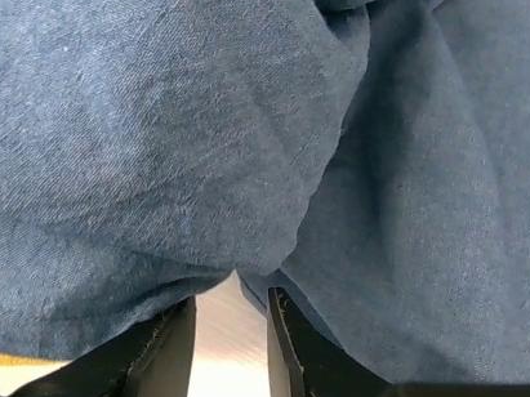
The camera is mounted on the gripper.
<question>Tell me the distance from the viewpoint to the wrinkled dusty-blue cloth pillowcase seen at (83, 121). Report lengths in m. Roughly is fine.</question>
<answer>approx. 0.09 m</answer>
